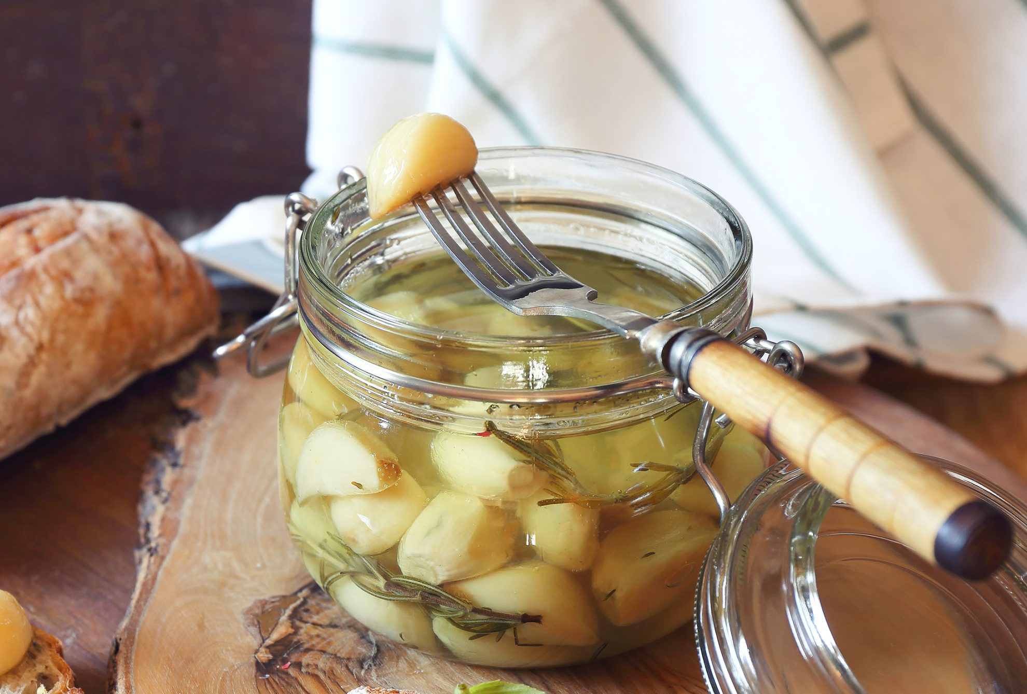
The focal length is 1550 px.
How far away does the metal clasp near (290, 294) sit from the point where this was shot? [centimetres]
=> Around 37.4 cm.
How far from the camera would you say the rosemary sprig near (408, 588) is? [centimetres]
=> Around 31.5 cm.
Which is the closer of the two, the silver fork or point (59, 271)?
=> The silver fork.
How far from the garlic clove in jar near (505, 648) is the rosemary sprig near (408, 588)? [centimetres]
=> Around 2.5 cm.
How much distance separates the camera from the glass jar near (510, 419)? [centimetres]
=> Around 30.4 cm.
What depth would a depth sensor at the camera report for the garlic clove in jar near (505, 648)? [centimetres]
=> Around 32.2 cm.
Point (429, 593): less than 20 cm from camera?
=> No.
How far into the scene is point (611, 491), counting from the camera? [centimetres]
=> Around 30.5 cm.
